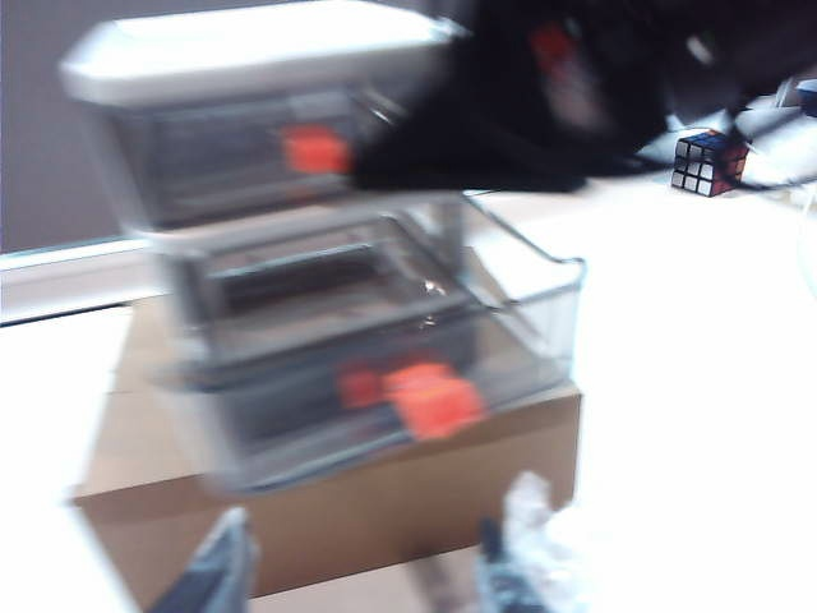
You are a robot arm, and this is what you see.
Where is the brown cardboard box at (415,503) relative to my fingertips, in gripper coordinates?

0.6 centimetres right; 14.7 centimetres down; 14.2 centimetres forward

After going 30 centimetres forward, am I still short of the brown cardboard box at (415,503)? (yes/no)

No

